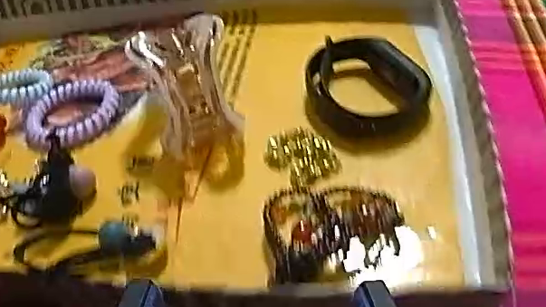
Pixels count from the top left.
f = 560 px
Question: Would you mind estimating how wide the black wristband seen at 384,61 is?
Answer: 59 millimeters.

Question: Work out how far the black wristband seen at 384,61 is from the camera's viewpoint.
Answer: 274 millimeters.

